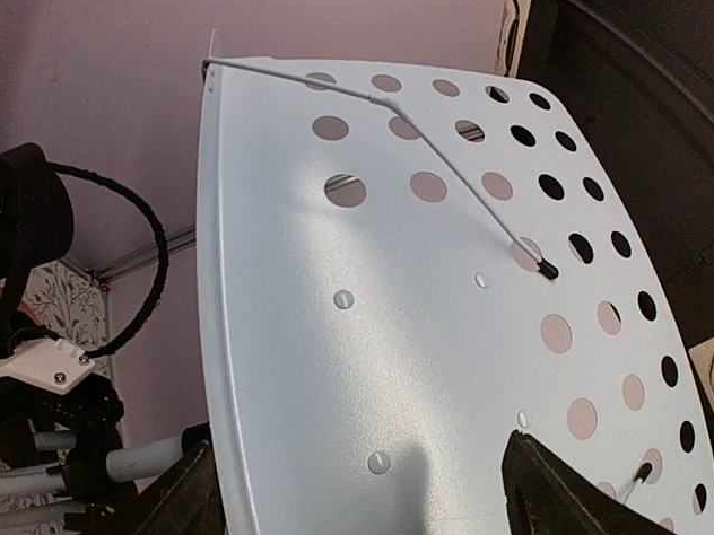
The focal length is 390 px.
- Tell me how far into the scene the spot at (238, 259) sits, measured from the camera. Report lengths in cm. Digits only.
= 14.4
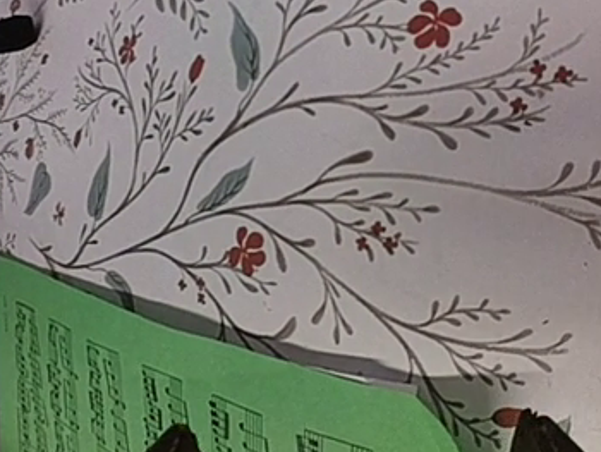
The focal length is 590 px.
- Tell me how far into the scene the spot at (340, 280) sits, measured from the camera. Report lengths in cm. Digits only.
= 16.4
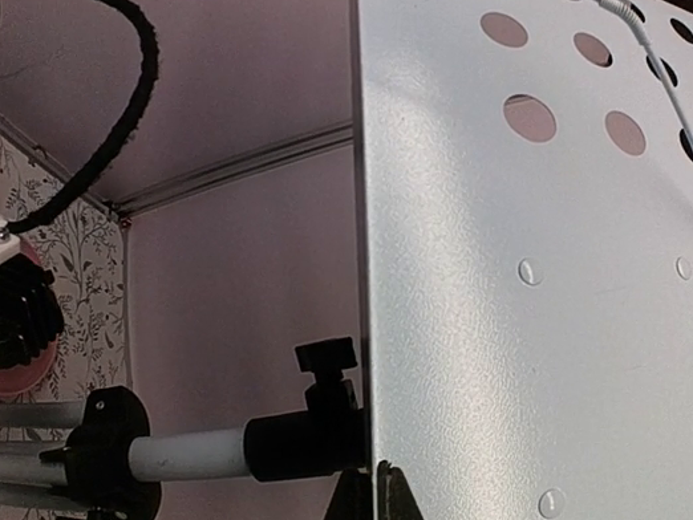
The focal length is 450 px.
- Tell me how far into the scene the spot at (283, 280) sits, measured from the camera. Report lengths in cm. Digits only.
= 68.7
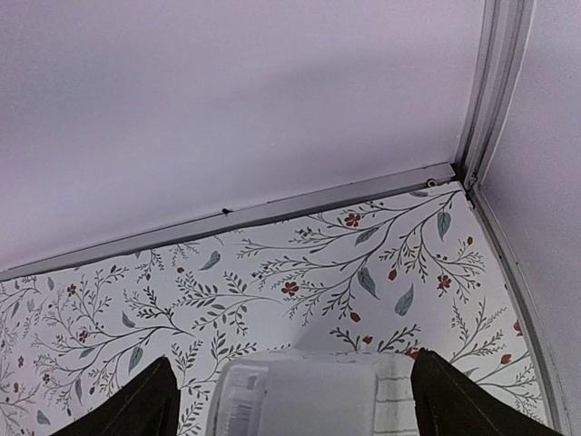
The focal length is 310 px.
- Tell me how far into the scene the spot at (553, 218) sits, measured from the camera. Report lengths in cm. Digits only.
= 21.0
